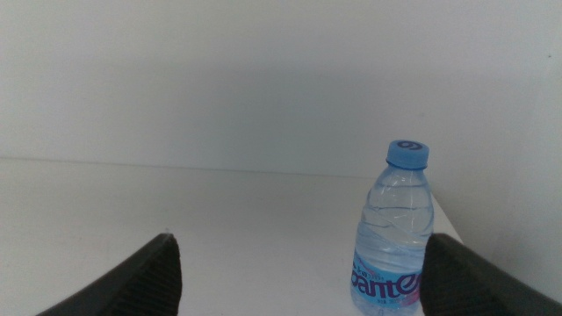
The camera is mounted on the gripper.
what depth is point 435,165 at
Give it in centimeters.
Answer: 63.9 centimeters.
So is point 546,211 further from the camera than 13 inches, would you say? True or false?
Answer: True.
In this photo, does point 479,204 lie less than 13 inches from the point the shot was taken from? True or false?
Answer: False.
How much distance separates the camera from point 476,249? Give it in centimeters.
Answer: 69.4 centimeters.
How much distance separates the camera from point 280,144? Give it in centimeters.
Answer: 63.9 centimeters.
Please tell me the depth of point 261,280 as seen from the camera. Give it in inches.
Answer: 16.0 inches.
